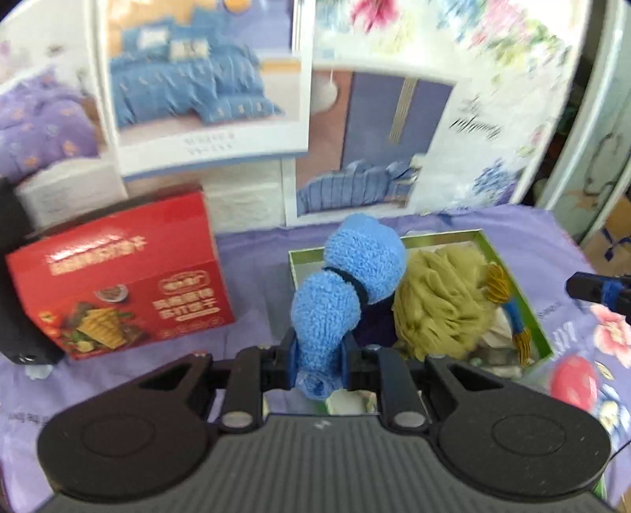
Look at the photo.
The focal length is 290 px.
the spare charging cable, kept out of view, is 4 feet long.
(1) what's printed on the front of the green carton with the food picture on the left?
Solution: that carton is red, not green
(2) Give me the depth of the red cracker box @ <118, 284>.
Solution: 21.9 centimetres
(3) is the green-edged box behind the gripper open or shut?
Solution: it's open, with things visible inside.
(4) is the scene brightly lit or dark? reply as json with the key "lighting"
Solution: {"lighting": "bright"}
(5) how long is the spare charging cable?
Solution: 4 feet
